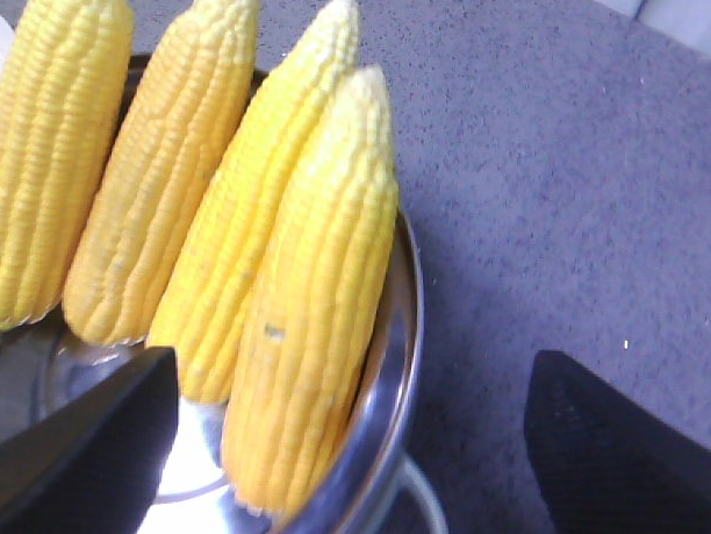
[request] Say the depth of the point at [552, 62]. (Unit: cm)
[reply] 45 cm
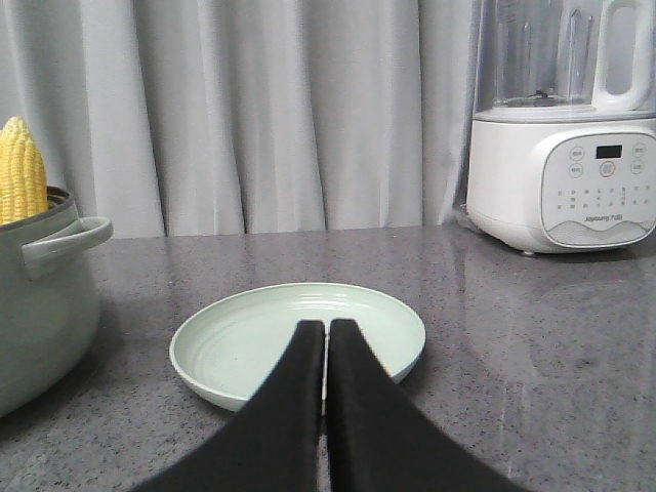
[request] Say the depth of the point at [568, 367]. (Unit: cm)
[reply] 39 cm
